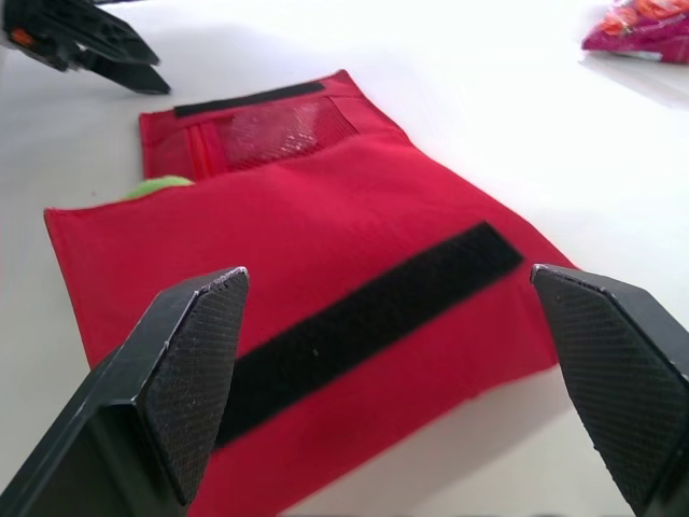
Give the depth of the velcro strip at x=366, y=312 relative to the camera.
~150 millimetres.
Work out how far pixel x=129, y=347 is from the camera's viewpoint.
~64 millimetres.
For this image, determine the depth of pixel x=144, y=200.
~189 millimetres.
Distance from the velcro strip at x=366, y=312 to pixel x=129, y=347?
~95 millimetres.
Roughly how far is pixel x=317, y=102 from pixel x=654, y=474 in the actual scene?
~329 millimetres.
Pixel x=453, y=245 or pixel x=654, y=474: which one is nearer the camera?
Pixel x=654, y=474.
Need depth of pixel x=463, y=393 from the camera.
~141 millimetres.
